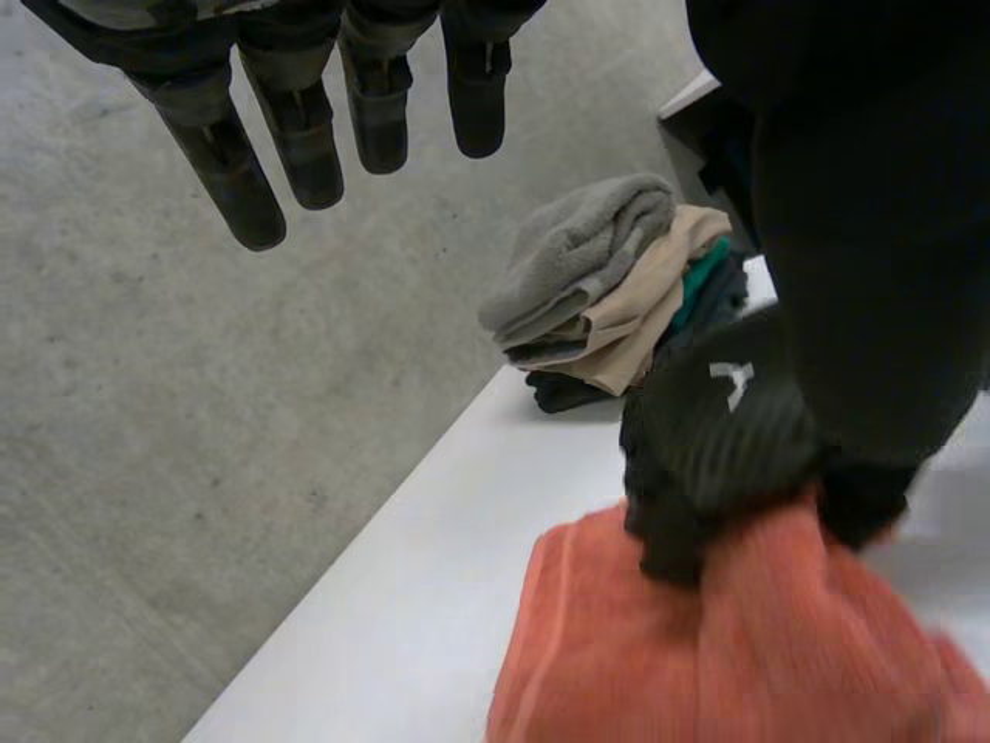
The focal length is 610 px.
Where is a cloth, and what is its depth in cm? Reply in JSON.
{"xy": [582, 240], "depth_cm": 56.2}
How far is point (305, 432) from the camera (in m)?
0.75
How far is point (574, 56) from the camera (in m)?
1.43
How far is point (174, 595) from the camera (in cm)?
61.7
